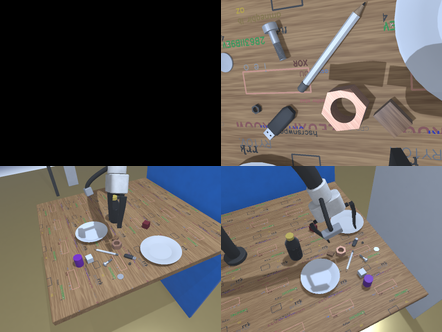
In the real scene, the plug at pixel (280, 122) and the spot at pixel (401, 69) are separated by 13.8cm, point to point.
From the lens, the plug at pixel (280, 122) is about 25.5cm away.
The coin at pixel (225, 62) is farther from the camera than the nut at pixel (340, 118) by 4.3cm.
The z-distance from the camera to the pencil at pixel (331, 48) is 22.2cm.
